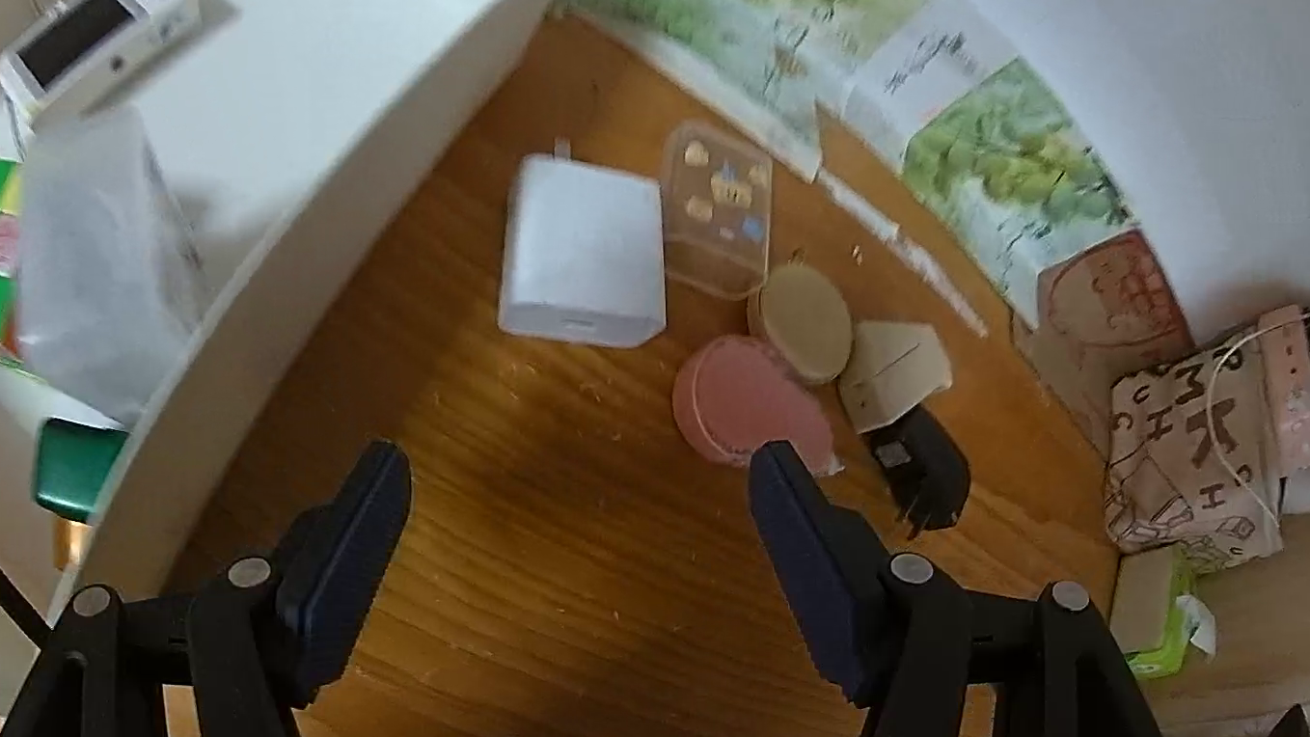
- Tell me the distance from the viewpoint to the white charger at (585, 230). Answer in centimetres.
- 19.7 centimetres
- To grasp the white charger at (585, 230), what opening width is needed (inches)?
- 2.1 inches
